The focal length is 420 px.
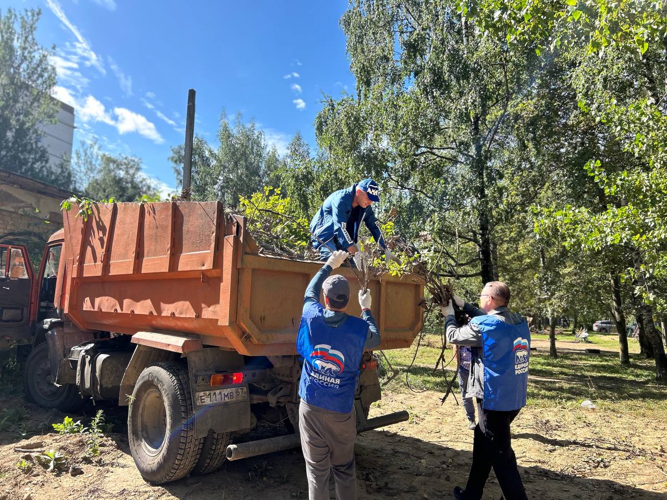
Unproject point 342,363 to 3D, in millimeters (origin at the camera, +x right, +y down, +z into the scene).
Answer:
(55, 723, 2652)

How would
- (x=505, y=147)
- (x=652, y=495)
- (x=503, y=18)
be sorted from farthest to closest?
(x=505, y=147) > (x=503, y=18) > (x=652, y=495)

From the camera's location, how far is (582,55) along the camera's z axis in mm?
8453

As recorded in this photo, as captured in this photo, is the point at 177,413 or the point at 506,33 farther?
the point at 506,33

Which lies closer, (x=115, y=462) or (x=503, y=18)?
(x=115, y=462)

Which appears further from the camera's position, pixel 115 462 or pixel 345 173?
pixel 345 173

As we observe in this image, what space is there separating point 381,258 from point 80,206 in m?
3.87

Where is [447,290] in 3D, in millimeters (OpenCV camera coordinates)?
(1066, 376, 3891)

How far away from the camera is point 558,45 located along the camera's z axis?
5.38 m

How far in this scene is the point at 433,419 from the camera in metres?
6.67

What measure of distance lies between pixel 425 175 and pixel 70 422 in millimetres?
10203

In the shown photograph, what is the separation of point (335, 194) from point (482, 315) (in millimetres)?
1858

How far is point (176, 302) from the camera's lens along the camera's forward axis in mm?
3875

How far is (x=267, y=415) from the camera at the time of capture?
13.1 feet

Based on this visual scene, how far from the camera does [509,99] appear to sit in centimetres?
1103

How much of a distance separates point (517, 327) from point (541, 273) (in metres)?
12.1

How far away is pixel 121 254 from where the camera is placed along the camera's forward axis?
4.63 metres

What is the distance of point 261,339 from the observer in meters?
3.36

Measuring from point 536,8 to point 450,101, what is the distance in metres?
5.97

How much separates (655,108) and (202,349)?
7.82m

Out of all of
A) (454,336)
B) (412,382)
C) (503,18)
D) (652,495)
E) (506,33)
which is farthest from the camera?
(412,382)

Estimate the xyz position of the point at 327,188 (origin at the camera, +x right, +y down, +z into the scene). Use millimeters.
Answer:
(-186, -1902, 12969)

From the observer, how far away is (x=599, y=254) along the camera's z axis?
11156mm
